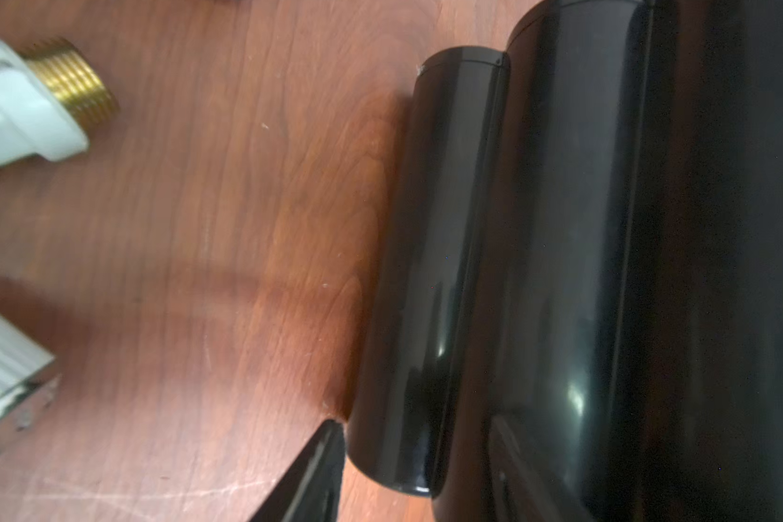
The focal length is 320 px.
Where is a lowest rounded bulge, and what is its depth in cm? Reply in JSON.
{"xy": [415, 250], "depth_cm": 13.4}
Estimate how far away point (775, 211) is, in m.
0.072
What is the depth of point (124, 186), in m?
0.105
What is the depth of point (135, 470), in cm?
10.9
